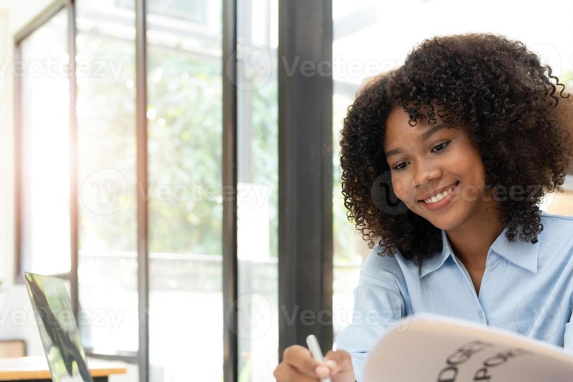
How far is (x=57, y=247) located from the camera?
4.54 m

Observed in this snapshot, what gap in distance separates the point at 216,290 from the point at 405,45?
4.04 ft

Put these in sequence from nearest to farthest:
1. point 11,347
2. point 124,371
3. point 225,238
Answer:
1. point 124,371
2. point 225,238
3. point 11,347

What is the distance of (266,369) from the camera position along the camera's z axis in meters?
2.79

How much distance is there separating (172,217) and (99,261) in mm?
829

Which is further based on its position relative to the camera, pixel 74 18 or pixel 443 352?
pixel 74 18

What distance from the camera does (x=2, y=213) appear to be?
5.10m

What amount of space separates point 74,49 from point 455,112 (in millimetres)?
3440

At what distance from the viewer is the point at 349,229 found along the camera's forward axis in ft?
8.44

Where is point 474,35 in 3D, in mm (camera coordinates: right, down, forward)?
(383, -317, 1522)

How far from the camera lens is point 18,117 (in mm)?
5083

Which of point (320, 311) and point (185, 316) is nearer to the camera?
point (320, 311)

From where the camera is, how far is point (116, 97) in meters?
3.87

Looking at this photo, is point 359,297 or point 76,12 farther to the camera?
point 76,12

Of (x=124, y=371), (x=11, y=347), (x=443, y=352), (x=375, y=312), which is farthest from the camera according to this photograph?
(x=11, y=347)

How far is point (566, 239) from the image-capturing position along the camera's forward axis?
1266 mm

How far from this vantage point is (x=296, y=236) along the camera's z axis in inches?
96.4

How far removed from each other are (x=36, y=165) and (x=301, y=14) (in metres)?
3.00

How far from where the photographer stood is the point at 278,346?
2498 mm

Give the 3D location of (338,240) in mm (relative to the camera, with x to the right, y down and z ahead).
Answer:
(178, 169, 2547)

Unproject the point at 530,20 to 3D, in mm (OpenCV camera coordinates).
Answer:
(932, -648, 2849)

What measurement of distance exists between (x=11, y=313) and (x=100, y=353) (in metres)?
1.47

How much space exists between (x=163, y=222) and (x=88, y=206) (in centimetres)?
91
